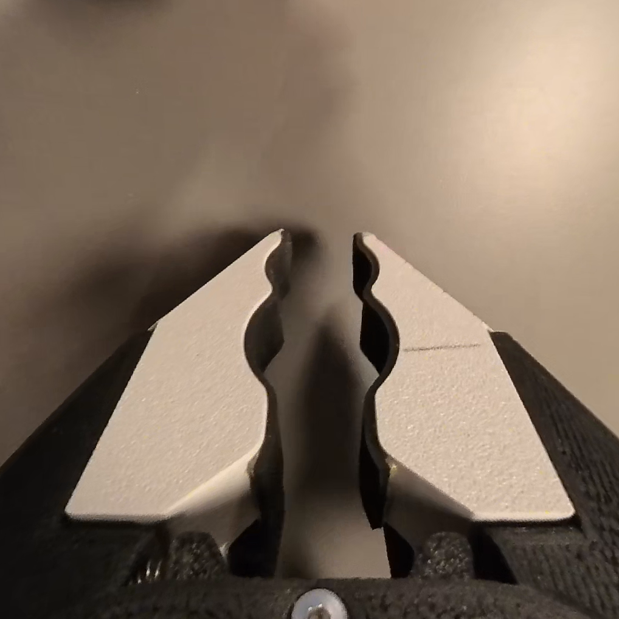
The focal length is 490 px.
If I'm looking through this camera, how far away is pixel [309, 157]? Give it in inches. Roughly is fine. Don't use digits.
seven inches
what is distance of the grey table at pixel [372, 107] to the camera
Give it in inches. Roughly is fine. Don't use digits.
seven inches
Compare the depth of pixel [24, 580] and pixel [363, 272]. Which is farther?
pixel [363, 272]
